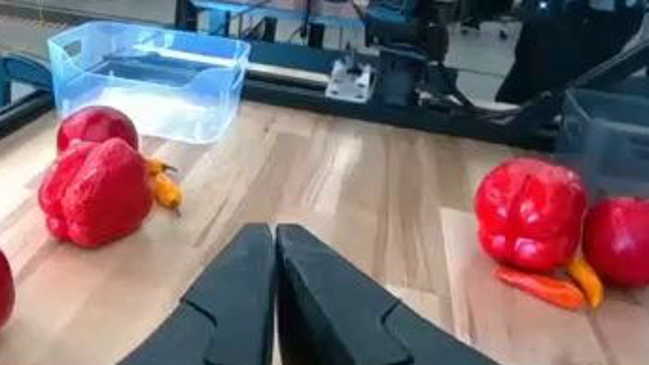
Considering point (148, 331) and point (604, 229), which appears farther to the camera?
point (604, 229)

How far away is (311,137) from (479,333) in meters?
0.325

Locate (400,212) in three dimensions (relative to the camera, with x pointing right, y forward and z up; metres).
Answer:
(0.062, 0.544, -0.025)

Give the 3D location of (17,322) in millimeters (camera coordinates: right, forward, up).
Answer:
(-174, 330, -81)

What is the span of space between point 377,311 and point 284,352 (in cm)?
2.6

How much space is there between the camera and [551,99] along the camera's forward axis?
73.4cm

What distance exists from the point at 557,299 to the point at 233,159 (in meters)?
0.297

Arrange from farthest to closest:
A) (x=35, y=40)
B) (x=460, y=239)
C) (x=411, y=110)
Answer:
(x=35, y=40) > (x=411, y=110) > (x=460, y=239)

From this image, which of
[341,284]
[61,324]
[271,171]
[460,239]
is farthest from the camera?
[271,171]

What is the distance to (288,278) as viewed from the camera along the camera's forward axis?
0.087 meters

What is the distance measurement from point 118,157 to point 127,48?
30.1cm

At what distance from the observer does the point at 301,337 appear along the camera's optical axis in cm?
8.4

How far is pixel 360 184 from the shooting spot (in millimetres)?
585

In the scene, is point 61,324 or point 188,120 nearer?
point 61,324

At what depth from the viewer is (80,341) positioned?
1.073 ft

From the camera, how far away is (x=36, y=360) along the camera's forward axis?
12.10 inches

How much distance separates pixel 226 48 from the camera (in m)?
0.683

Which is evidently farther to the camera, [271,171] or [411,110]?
[411,110]

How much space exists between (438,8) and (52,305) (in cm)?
51.0

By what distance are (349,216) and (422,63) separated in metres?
0.288

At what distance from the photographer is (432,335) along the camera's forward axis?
70mm

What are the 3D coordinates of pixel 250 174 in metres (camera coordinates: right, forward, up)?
(-0.069, 0.563, 0.007)

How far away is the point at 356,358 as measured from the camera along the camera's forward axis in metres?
0.064
